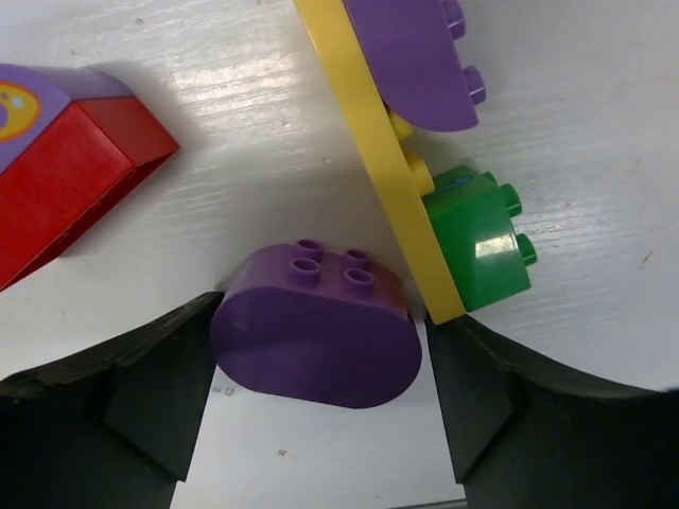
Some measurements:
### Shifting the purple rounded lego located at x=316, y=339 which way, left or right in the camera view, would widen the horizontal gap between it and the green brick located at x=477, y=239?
left

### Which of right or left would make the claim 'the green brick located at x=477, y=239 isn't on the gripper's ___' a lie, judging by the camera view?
right

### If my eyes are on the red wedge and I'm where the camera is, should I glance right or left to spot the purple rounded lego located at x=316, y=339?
right

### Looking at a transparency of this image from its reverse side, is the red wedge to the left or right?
right

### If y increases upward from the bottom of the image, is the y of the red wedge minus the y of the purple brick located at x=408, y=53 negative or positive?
negative

